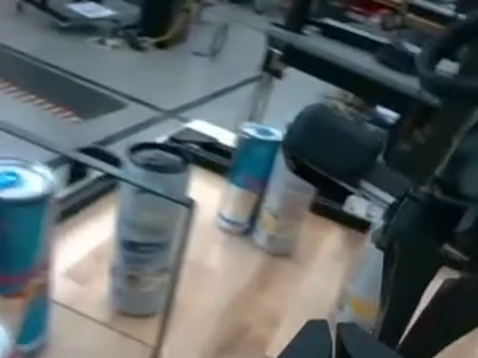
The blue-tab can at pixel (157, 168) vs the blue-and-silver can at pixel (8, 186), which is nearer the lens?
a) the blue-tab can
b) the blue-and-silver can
b
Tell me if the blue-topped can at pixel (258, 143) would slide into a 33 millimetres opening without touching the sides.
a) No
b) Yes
a
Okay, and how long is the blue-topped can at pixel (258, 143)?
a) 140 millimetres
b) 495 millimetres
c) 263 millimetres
a
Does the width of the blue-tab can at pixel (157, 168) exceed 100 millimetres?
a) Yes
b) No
b
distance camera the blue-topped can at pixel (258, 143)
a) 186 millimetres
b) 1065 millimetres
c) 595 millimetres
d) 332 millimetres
c
